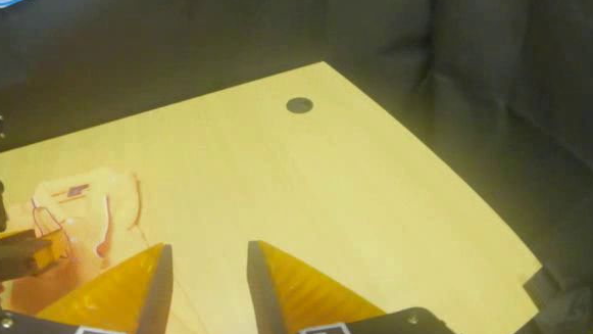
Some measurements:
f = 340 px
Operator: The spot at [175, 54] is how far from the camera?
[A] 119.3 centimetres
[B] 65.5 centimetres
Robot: B
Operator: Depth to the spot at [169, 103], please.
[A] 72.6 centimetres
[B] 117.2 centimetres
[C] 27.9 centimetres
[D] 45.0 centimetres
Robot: A
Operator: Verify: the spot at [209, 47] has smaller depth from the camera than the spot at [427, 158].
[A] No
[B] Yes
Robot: A
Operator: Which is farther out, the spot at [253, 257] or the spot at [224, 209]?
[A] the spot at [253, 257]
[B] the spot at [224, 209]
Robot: B
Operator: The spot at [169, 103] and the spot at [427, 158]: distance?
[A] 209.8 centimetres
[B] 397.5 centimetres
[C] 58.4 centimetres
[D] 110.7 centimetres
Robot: C
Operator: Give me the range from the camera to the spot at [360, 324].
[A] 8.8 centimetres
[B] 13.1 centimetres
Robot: A
